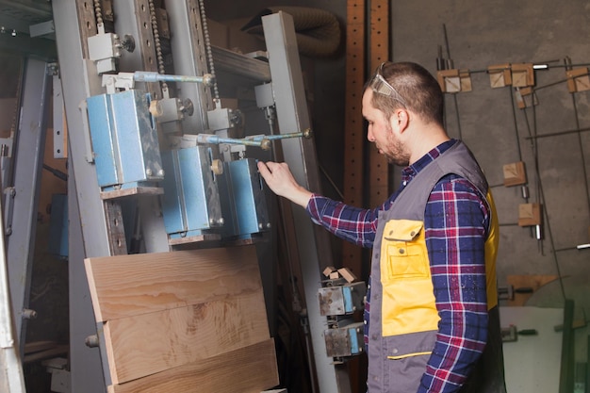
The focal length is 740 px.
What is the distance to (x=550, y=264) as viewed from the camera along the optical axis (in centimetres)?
462

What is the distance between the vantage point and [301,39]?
4.64 m

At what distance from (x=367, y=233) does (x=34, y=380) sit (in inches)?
105

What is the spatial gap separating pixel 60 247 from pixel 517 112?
296 centimetres

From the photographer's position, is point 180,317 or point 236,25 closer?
point 180,317

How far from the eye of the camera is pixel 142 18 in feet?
7.63

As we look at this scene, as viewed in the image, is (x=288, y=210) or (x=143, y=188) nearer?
(x=143, y=188)

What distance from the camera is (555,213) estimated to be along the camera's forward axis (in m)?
4.65

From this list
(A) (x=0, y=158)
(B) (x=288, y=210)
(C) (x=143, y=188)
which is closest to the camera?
(C) (x=143, y=188)

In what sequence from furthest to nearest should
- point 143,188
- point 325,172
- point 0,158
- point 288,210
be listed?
point 325,172
point 288,210
point 0,158
point 143,188

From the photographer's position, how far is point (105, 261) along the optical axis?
1944mm

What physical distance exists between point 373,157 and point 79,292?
2540 mm

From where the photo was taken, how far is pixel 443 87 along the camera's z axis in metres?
4.82

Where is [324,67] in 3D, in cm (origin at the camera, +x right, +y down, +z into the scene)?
(21, -90, 518)

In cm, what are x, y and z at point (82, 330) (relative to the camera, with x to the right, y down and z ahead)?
(-83, 52, 289)

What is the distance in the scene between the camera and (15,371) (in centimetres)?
141

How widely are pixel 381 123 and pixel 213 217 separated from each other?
557 mm

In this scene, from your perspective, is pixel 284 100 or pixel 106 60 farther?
pixel 284 100

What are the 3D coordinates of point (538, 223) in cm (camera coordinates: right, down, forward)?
(151, 17, 461)

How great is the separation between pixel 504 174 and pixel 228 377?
290 centimetres

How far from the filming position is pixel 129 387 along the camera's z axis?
1925 mm

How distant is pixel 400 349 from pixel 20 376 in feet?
3.15

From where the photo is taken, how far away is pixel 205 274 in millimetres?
2367
